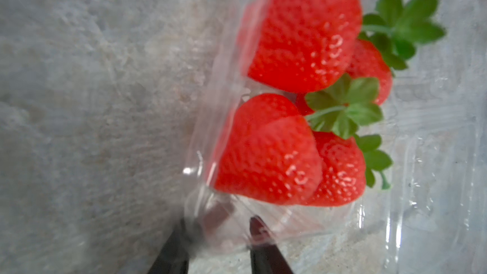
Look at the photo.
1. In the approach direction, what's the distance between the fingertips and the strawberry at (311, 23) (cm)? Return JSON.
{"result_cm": 1.4}
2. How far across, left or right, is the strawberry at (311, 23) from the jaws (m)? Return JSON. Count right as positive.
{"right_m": 0.034}
